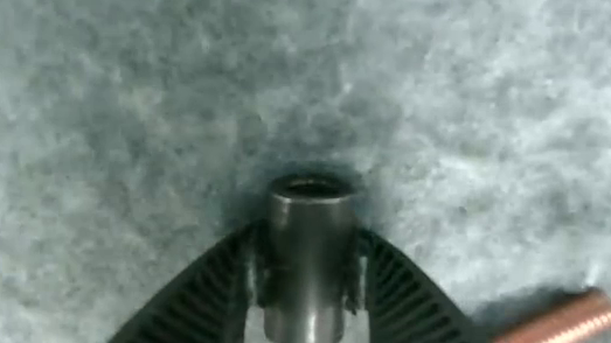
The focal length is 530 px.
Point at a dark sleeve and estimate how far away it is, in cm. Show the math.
Location: (310, 271)
Endpoints: (251, 264), (366, 264)
Size in pixels = 366 - 251 = 115 px
Real size ≈ 2.4 cm
Depth = focal length * real size / size in pixels = 530 * 2.4 / 115 = 11.1 cm
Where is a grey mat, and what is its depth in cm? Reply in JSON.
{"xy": [123, 37], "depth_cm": 11.1}
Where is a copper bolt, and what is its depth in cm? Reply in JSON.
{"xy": [554, 330], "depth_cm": 12.0}
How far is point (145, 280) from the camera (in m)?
0.128
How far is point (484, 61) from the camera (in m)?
0.107
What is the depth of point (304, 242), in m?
0.106
